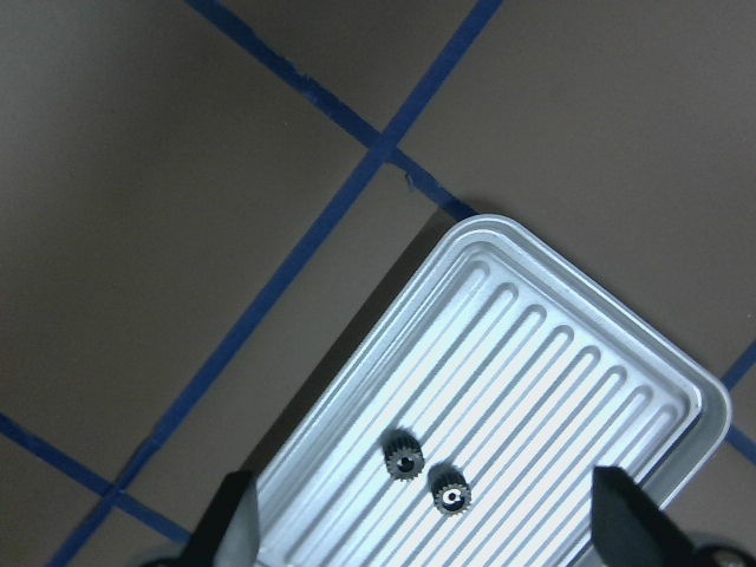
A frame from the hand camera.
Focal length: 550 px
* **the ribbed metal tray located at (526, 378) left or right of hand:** right
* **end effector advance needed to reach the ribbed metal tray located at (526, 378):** 142 mm
